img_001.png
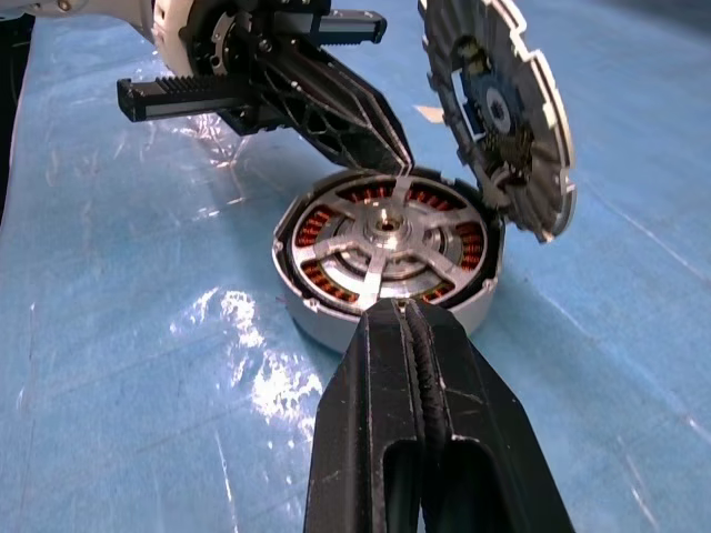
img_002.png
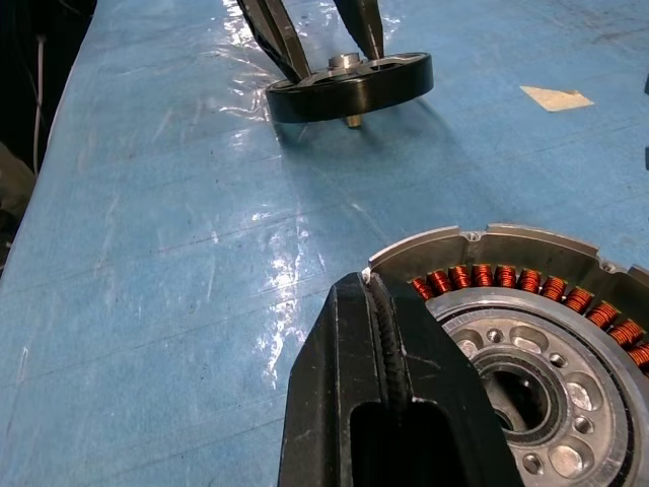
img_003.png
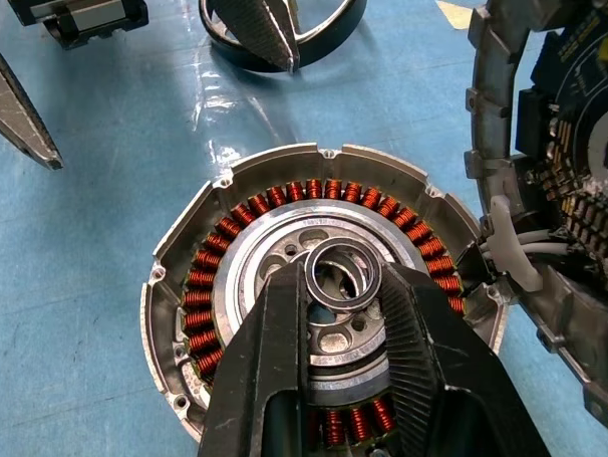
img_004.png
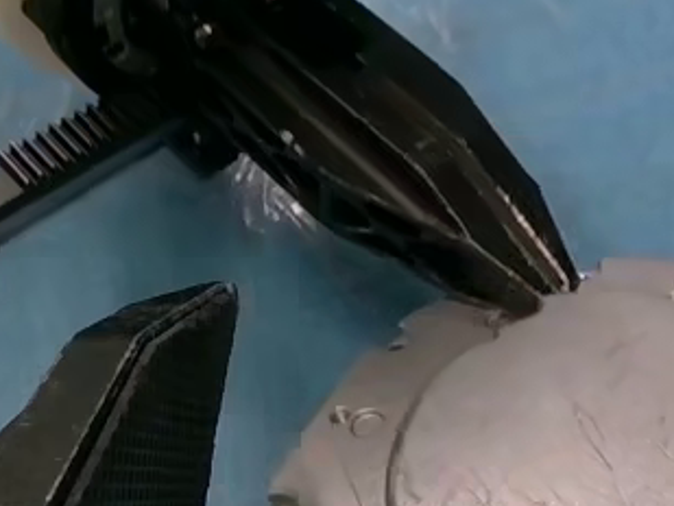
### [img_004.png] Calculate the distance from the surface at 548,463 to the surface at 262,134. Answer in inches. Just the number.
3.0

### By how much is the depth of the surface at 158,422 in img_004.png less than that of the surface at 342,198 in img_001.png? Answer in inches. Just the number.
4.7

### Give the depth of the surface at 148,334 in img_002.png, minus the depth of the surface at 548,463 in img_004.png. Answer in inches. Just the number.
2.1

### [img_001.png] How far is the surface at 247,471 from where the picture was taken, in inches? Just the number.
6.1

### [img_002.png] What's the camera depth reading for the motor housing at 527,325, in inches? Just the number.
4.2

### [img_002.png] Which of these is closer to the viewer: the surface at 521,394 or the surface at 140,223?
surface at 521,394

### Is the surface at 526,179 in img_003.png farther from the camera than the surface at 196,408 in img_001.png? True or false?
False

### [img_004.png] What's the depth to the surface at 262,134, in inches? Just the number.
5.9

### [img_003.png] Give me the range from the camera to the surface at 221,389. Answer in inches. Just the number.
2.4

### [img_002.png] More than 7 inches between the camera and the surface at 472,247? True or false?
False

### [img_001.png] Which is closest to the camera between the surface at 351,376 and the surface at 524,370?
surface at 351,376

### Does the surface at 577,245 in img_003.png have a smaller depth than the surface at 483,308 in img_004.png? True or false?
True

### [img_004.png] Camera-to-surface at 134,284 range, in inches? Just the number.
8.5

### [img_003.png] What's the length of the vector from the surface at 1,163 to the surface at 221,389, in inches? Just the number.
6.9

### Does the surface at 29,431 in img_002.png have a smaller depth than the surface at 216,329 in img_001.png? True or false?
True

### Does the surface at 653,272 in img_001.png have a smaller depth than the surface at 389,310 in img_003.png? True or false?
False

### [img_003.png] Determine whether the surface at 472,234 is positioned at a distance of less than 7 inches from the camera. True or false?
True

